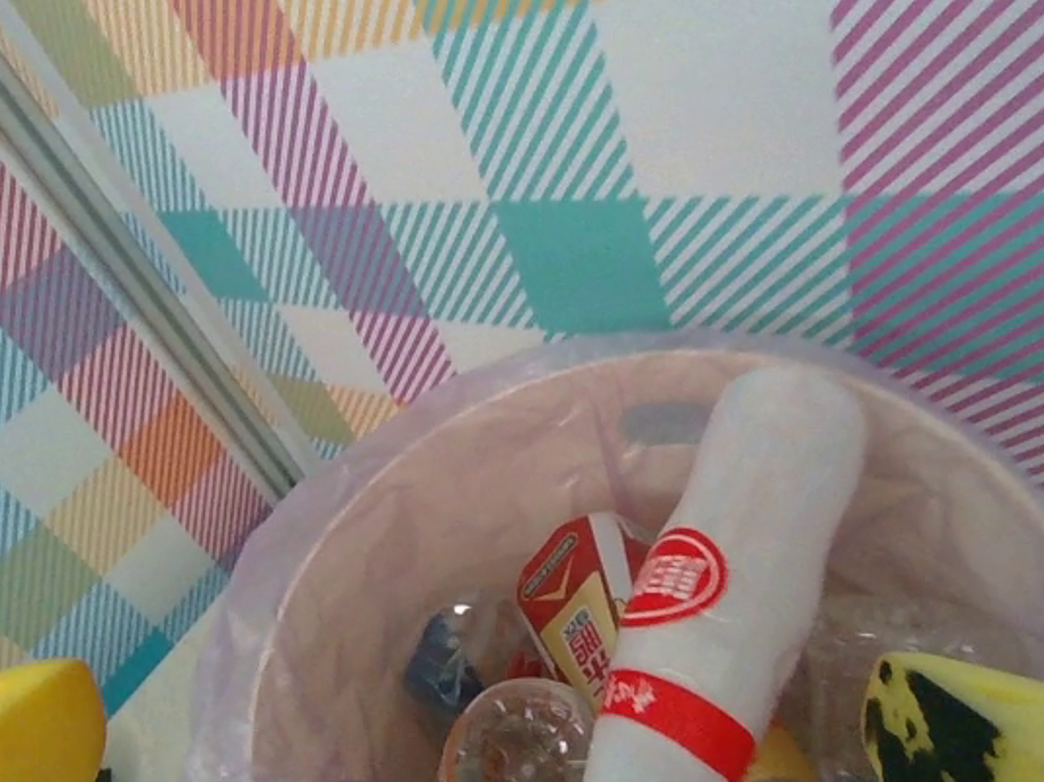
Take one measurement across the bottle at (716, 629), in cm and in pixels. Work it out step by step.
Actual span: about 4.9 cm
Opposite edges: (633, 596), (796, 661)
Span in pixels = sqrt((796 - 633)^2 + (661 - 596)^2) = 175 px
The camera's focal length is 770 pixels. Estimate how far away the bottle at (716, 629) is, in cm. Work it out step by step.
Depth = focal length * actual span / span in pixels = 770 * 4.9 / 175 = 21.6 cm
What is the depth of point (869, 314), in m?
0.325
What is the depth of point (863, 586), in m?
0.334
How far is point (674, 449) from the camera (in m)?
0.358
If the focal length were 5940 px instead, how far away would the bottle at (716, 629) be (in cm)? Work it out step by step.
Depth = focal length * actual span / span in pixels = 5940 * 4.9 / 175 = 166.3 cm
